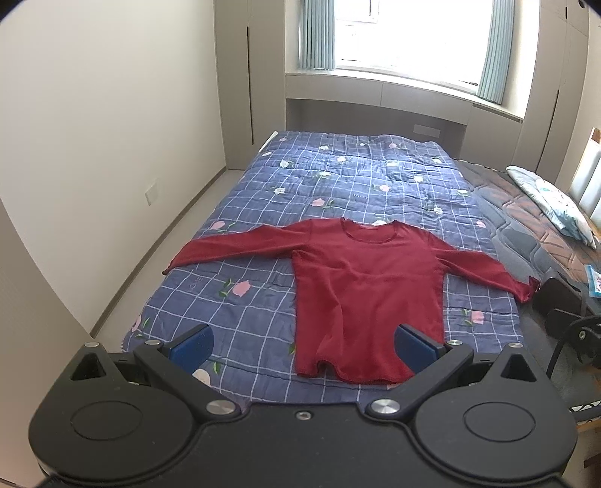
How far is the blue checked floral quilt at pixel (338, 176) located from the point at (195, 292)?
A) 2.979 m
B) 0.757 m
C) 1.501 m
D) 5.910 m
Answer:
B
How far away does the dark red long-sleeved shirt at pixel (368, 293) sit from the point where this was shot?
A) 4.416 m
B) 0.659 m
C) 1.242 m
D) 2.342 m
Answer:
B
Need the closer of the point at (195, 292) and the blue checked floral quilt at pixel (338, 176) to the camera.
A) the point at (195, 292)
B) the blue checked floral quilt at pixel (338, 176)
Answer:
A
